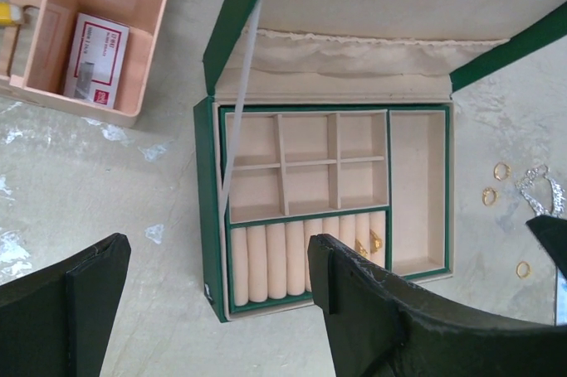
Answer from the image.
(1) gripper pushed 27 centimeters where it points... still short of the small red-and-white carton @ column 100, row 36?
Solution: no
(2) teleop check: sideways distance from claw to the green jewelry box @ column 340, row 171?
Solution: 9.3 centimeters right.
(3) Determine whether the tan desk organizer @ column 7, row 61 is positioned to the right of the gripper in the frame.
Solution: no
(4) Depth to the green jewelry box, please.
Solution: Maybe 30.9 centimeters.
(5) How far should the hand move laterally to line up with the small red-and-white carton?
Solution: Around 9.8 centimeters left.
